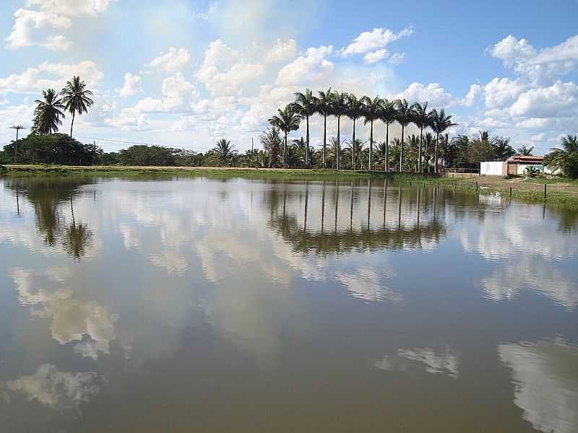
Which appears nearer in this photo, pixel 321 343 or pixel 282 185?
pixel 321 343

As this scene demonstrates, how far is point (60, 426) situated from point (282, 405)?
2150 millimetres

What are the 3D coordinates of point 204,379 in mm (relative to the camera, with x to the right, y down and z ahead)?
(-963, 1857, 5594)

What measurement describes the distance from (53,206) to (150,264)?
1449cm

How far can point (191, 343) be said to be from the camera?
6.59 meters

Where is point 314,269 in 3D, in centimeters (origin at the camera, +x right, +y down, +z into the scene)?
(57, 118, 1098)

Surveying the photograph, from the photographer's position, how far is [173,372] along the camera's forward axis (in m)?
5.75

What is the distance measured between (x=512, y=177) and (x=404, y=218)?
131 ft

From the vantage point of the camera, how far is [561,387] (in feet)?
18.7

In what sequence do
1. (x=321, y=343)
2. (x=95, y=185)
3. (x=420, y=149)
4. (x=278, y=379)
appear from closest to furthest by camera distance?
(x=278, y=379)
(x=321, y=343)
(x=95, y=185)
(x=420, y=149)

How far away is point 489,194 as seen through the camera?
1559 inches

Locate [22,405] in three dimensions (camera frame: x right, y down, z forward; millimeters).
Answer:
(-2706, 1922, 4996)

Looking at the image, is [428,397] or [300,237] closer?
[428,397]

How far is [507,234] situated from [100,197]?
21.6 m

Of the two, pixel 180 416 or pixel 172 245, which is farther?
pixel 172 245

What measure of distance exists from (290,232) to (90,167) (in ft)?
193

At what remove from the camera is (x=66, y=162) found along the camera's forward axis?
73.2 m

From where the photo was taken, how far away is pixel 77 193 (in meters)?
31.4

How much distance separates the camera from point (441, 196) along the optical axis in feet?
119

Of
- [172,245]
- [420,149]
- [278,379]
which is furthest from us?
[420,149]

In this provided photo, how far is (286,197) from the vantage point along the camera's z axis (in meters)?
31.4

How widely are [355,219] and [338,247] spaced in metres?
6.64

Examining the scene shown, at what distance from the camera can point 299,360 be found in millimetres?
6145
